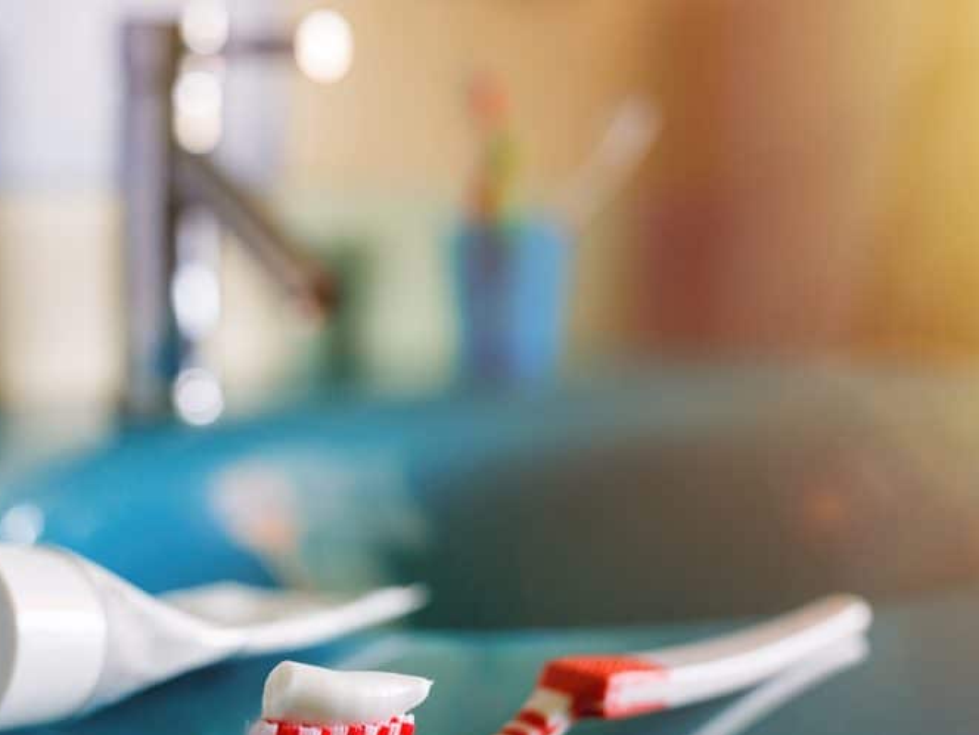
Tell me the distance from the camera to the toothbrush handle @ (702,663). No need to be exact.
That's 0.41 m.
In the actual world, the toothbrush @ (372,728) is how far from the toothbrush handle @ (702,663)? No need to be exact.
The distance is about 0.10 m.
